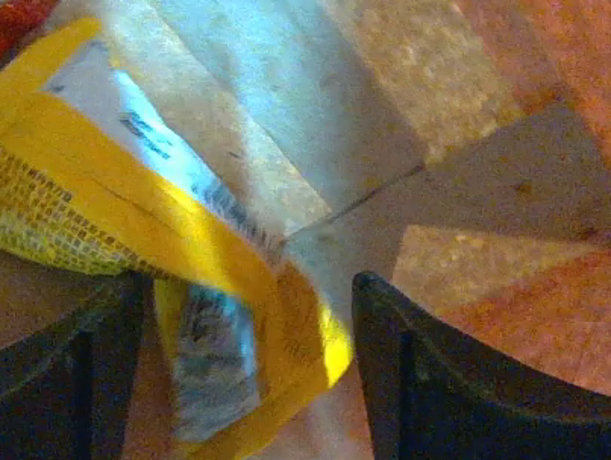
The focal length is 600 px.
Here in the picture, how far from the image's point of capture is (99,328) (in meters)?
0.105

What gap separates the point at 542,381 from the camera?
0.084 m

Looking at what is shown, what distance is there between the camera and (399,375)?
0.342 feet

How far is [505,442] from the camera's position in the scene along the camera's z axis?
0.205ft

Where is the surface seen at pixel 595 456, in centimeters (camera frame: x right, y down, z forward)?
(2.3, 1.8, 5.0)

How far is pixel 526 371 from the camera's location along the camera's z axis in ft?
0.291

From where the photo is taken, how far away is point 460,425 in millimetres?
76

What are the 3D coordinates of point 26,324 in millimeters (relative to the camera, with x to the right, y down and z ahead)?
(-68, 23, 140)

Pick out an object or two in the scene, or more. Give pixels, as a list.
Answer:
- yellow packet (75, 190)

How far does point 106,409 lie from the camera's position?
0.110 meters

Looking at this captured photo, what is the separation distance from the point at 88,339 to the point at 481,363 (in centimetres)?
6.3

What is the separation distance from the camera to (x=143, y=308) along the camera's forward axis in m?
0.145
